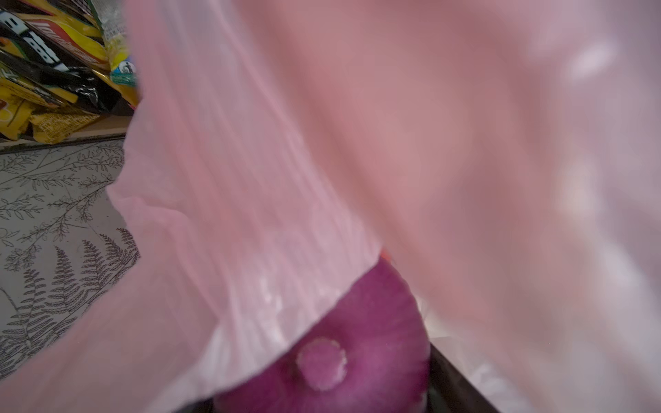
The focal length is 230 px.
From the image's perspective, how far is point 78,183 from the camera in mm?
222

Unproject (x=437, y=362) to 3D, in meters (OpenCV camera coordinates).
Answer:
(0.039, 0.045, 0.076)

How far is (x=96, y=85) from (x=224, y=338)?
0.767 ft

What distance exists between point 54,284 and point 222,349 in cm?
20.6

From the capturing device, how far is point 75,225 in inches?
8.27

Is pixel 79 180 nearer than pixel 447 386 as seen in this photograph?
No

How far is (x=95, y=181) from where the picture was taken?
227 millimetres

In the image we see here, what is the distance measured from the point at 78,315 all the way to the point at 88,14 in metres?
0.28

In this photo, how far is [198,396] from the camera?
6.8 cm

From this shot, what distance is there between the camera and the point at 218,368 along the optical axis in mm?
83

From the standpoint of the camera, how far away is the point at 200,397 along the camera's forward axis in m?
0.07

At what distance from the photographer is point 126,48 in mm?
205

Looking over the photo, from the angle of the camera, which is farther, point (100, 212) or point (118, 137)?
point (118, 137)

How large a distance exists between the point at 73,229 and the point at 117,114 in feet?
0.35

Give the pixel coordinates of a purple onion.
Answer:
(340,343)

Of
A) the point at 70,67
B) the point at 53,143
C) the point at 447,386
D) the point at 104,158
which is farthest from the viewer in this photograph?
the point at 104,158

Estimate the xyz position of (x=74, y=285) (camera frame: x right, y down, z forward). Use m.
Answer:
(-0.209, 0.054, 0.196)

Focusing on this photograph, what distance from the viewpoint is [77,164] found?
22.7 centimetres
